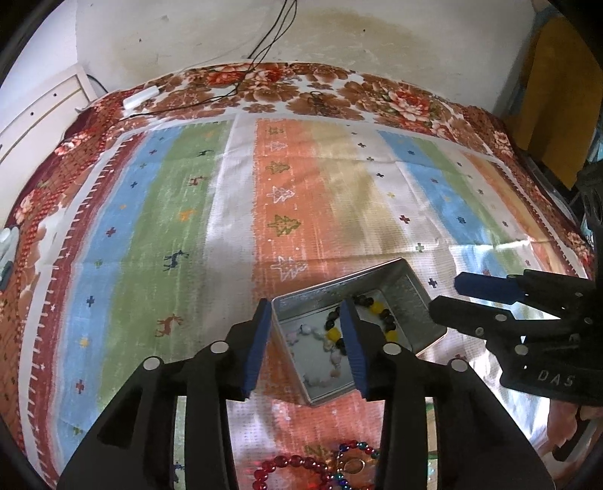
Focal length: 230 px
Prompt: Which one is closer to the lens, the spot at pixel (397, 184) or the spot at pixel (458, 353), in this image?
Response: The spot at pixel (458, 353) is nearer.

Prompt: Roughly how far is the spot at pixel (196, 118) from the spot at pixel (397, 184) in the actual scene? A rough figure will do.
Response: Best guess: 513 mm.

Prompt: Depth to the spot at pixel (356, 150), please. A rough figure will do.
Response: 460 mm, roughly.

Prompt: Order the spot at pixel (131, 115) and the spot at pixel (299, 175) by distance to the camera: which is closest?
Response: The closer one is the spot at pixel (299, 175).

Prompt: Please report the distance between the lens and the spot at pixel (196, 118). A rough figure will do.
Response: Close to 487 mm.

